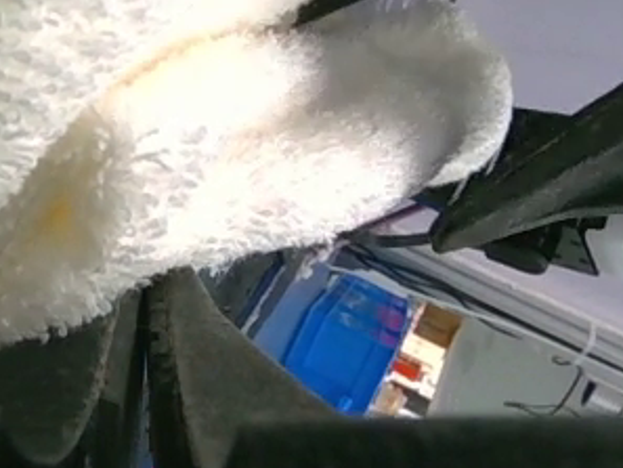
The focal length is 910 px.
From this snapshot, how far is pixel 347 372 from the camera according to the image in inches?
34.41

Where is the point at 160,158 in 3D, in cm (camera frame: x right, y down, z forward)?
(-1.8, -0.9, 10.5)

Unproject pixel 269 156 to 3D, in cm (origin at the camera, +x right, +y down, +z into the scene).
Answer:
(-0.6, -1.1, 13.2)

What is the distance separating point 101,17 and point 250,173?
0.168ft

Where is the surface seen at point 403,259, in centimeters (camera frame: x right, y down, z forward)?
(8.7, 2.3, 93.3)

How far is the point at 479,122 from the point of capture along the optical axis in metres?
0.19

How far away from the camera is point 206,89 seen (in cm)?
12.4

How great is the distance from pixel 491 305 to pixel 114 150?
0.88m

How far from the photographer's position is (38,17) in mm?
74

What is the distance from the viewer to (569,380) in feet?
3.36

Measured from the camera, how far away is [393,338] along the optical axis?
0.89m

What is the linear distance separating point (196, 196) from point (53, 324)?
0.03 metres

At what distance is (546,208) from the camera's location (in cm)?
17.7

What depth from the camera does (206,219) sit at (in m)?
0.12

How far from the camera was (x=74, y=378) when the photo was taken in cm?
8.6
